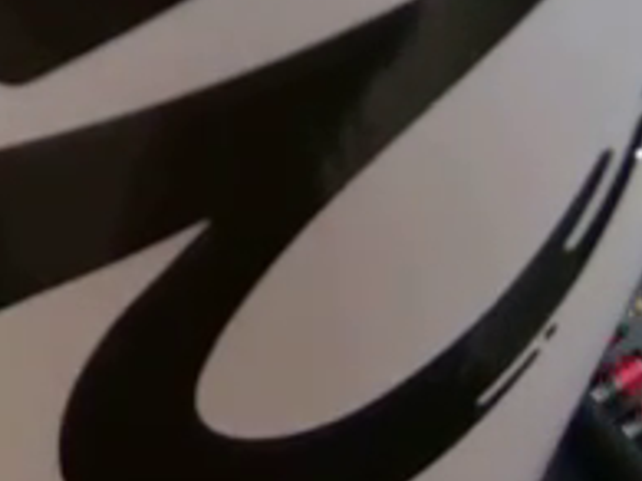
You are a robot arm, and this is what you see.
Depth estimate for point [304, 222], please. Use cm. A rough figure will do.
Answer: Around 6 cm.
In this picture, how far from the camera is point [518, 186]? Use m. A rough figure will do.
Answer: Around 0.06 m.
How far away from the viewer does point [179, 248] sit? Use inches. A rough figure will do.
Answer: Around 2 in.
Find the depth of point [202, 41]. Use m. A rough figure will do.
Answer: Around 0.05 m.
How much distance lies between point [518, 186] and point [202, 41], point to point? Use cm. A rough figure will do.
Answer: Around 2 cm.
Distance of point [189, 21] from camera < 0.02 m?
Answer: No.
